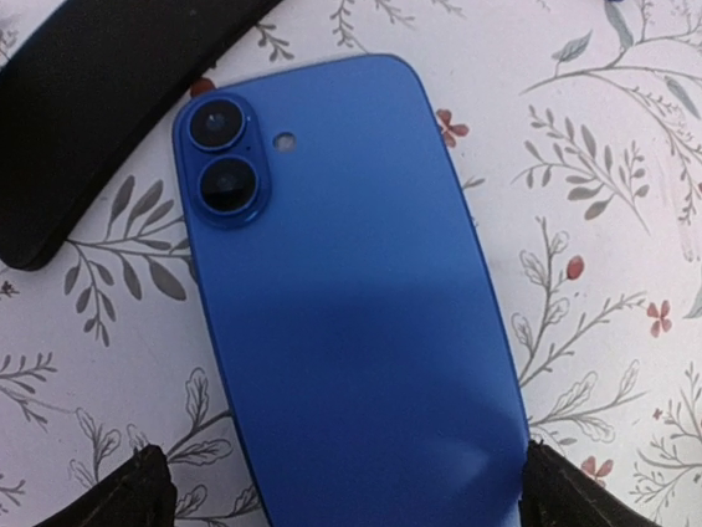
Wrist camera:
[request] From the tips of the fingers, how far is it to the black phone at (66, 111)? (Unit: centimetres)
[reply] 13.0cm.
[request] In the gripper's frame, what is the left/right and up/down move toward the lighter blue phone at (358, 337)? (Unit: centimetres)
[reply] 0.3cm to the right, 2.8cm up.
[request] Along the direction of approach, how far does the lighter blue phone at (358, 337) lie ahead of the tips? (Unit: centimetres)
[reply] 2.0cm.
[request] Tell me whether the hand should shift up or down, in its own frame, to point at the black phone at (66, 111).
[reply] Up.
